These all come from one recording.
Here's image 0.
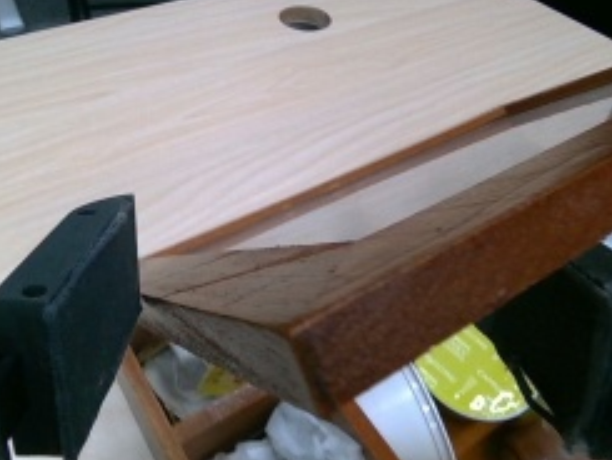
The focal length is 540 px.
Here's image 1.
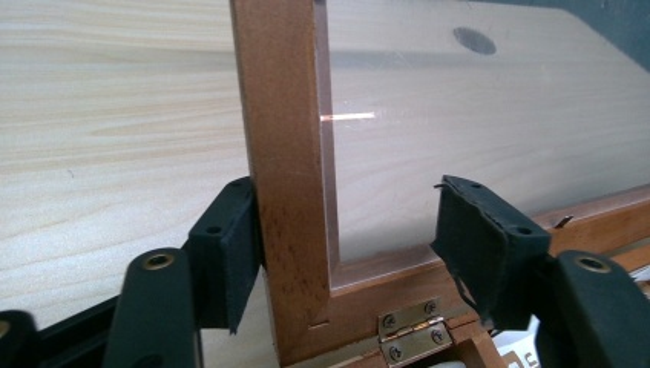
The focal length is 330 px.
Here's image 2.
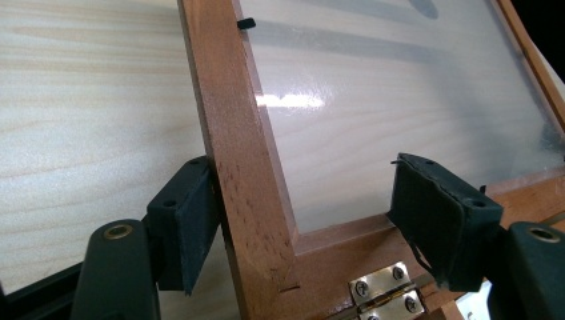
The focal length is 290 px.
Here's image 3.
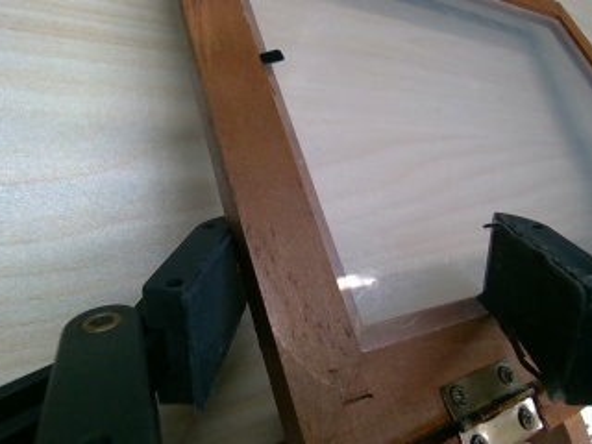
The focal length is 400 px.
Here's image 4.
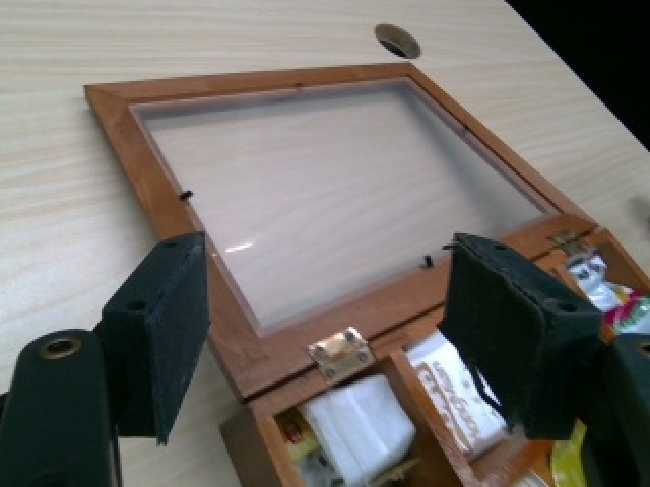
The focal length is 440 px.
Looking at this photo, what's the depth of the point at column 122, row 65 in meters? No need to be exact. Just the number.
0.27
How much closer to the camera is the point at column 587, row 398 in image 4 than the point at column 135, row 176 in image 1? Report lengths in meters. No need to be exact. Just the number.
0.10
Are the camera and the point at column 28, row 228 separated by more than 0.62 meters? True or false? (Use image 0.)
false
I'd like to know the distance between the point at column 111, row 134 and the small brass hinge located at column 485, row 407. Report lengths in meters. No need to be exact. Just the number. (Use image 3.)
0.12
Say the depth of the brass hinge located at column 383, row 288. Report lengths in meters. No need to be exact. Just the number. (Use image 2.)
0.08
